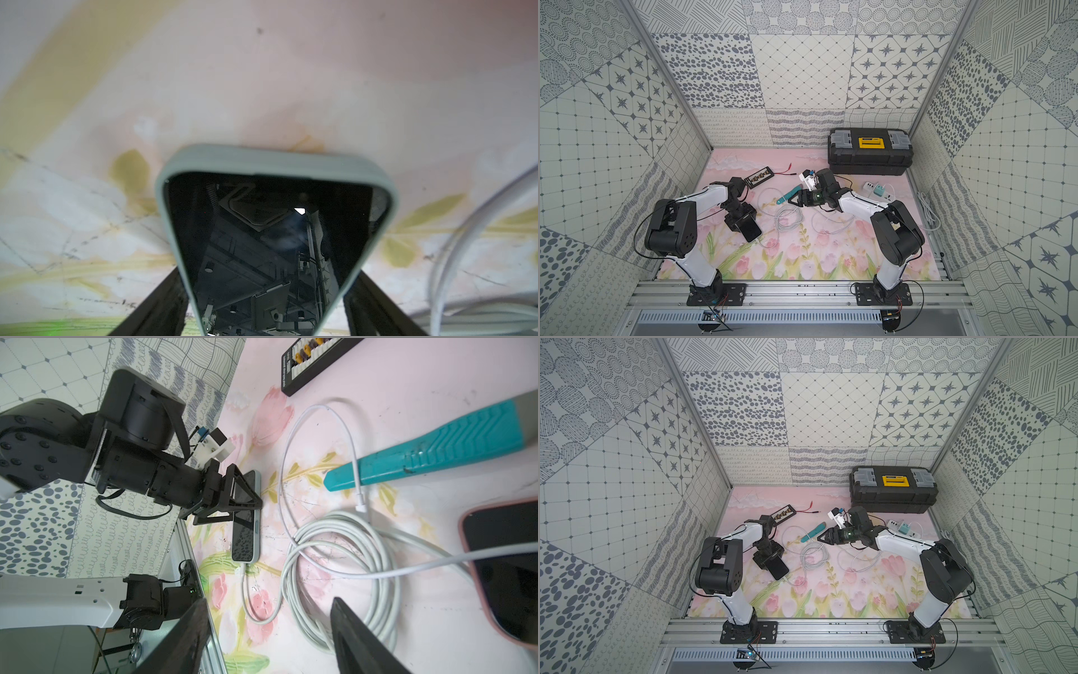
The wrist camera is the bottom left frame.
To line up with the phone near (246, 538), the gripper must shift left.
Counting only the direction the gripper points, the phone near (246, 538) is ahead of the jaw tips by 19.5 cm.
